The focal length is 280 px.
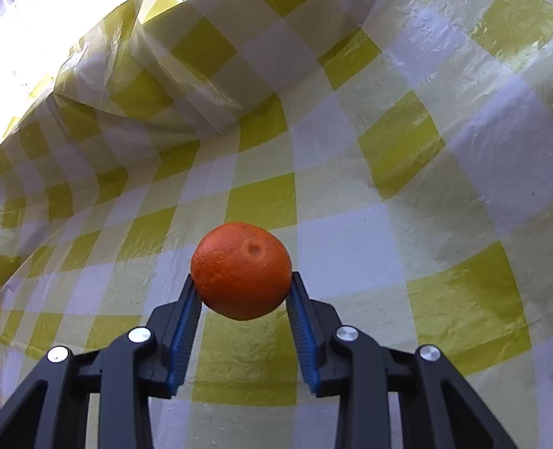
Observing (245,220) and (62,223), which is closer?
(245,220)

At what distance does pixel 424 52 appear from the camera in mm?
147

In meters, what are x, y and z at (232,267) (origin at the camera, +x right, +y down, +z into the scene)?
(-0.016, 0.015, 0.100)

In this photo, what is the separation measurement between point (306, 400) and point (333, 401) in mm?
12

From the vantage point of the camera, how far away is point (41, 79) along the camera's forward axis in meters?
0.284

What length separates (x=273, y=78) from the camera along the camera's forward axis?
26.3cm

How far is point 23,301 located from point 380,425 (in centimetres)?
41.4

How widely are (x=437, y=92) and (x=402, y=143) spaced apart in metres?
0.041

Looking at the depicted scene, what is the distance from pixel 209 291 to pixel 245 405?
0.066 metres

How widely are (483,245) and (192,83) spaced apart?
0.969 ft

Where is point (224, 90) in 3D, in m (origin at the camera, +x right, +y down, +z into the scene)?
(-0.054, -0.145, 0.278)

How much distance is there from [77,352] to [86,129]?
27.3 cm

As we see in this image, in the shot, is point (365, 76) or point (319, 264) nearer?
point (319, 264)

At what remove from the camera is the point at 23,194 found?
0.341m

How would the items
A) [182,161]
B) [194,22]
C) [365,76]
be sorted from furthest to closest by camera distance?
[182,161]
[194,22]
[365,76]

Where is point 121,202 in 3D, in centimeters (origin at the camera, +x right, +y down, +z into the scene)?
(-18.7, -2.6, 30.6)

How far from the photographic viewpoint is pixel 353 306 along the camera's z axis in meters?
0.135

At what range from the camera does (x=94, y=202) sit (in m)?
0.340

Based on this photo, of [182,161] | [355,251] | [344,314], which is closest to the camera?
[344,314]

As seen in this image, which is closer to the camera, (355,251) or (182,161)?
(355,251)

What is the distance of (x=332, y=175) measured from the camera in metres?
0.201

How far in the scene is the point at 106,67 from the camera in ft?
0.766

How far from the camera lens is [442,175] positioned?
13.3 centimetres
